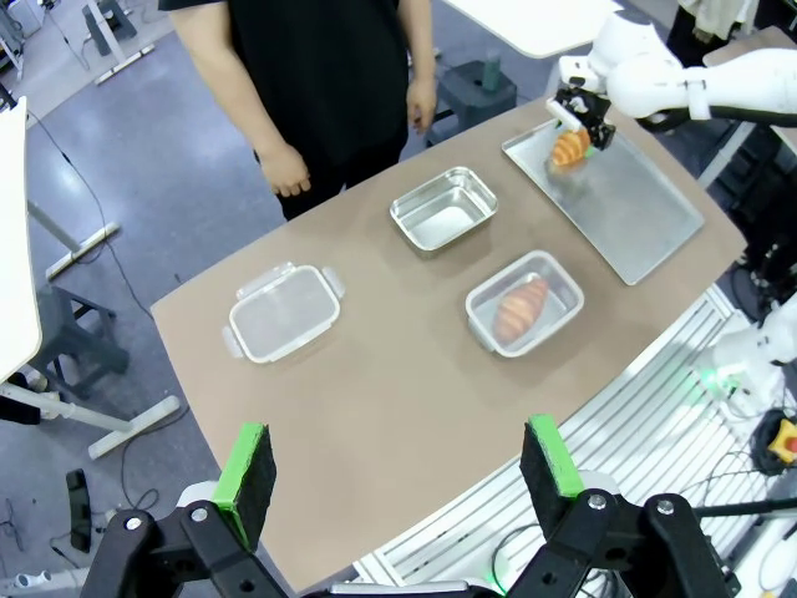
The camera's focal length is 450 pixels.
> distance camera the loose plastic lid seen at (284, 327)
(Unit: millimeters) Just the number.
780
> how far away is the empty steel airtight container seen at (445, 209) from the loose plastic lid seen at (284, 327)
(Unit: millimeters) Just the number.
383
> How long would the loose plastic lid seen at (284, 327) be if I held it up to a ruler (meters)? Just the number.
0.226
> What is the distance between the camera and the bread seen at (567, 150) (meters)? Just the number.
0.887
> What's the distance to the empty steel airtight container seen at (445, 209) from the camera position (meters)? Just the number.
0.877
